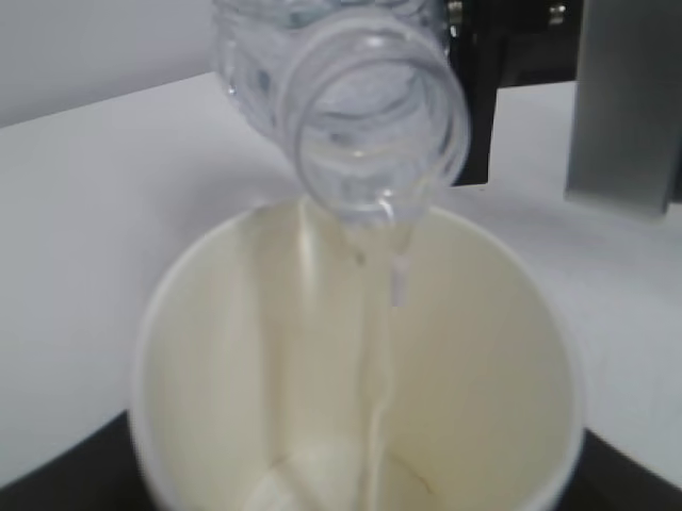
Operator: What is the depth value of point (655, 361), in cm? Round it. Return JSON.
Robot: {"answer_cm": 23}
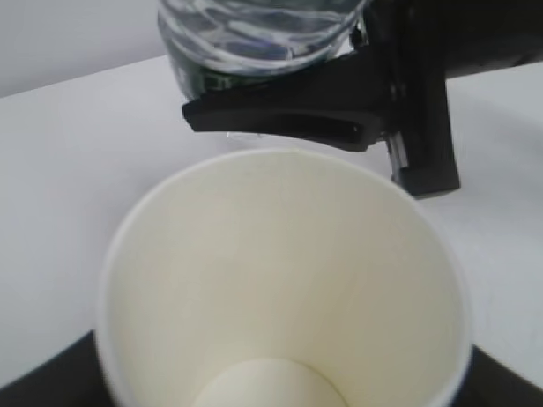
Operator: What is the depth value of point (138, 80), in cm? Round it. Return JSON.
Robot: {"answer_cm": 38}
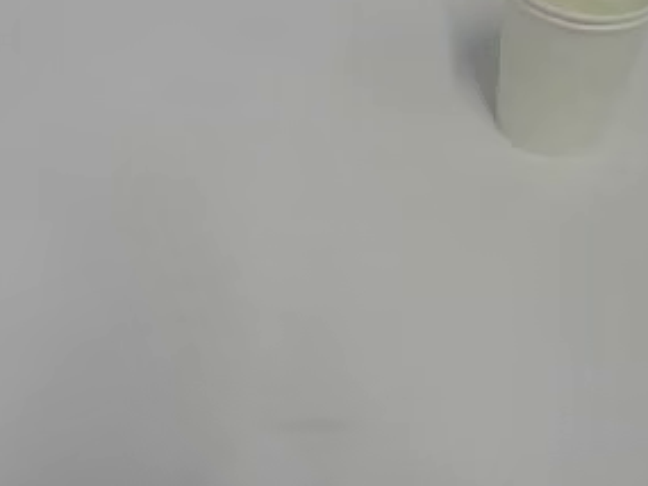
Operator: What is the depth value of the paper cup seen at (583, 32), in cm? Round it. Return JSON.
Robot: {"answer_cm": 43}
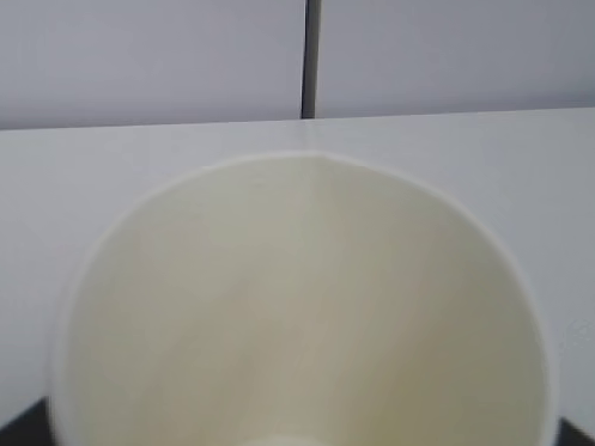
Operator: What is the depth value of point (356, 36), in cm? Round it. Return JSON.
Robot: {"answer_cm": 30}
